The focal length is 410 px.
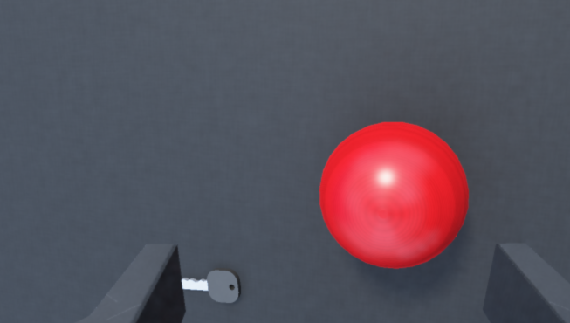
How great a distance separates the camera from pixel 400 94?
209mm

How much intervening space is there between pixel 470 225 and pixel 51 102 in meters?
0.28

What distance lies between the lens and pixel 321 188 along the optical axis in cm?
18.2

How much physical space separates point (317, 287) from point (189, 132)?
12.3 cm

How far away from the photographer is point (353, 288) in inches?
9.26

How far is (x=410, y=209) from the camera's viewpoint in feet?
0.50

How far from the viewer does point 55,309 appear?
0.32 m

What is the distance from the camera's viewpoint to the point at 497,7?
0.19 meters

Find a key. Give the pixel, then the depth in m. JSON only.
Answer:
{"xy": [217, 285], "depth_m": 0.263}

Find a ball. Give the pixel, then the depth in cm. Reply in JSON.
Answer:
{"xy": [394, 195], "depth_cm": 15.3}

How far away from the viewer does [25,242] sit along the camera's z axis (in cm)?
32.0

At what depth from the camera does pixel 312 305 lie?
0.808 feet

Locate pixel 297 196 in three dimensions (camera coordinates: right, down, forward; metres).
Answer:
(0.007, 0.021, 0.238)

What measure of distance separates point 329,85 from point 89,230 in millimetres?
201

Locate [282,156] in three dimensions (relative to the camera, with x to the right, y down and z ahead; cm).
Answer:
(-0.1, -0.3, 23.7)
